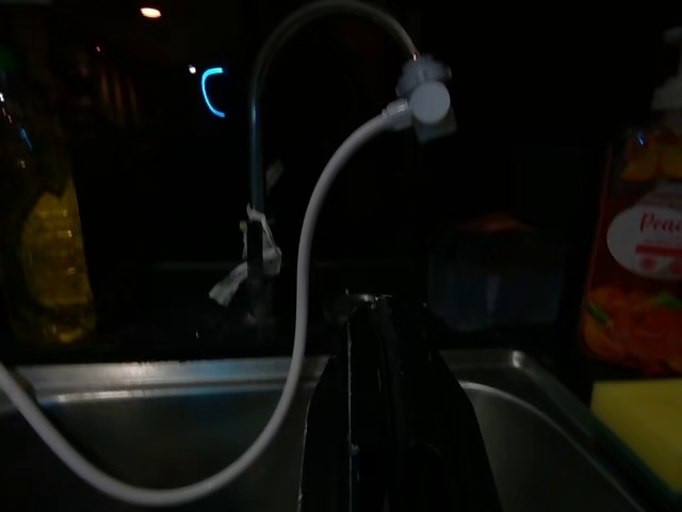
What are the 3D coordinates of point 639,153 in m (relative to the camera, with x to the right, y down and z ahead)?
(0.235, -0.076, 0.335)

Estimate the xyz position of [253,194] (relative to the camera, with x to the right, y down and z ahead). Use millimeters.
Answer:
(-88, -52, 413)

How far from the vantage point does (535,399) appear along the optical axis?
0.371m

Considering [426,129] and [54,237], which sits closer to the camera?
[426,129]

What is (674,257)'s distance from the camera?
33.3 cm

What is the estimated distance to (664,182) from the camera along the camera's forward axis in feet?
1.077

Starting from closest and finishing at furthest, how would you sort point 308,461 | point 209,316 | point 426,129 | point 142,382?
point 308,461 < point 426,129 < point 142,382 < point 209,316

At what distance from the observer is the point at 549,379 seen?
1.249 ft

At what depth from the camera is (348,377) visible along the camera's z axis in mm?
77

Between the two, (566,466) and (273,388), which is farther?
(273,388)

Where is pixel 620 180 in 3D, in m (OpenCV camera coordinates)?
(0.226, -0.055, 0.345)

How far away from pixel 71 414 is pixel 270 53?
1.184 ft

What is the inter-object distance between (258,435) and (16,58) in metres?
0.393

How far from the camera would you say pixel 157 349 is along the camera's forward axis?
405mm

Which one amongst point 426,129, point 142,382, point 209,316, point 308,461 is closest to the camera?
point 308,461

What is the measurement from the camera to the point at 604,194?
1.172ft

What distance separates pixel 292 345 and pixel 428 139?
0.232 m

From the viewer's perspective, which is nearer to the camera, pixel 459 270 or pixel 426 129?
pixel 426 129

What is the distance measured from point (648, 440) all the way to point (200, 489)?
348 millimetres

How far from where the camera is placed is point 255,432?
392 mm

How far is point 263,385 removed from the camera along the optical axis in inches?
15.61

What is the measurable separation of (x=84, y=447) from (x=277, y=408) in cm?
17.0

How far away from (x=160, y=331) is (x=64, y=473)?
5.48 inches
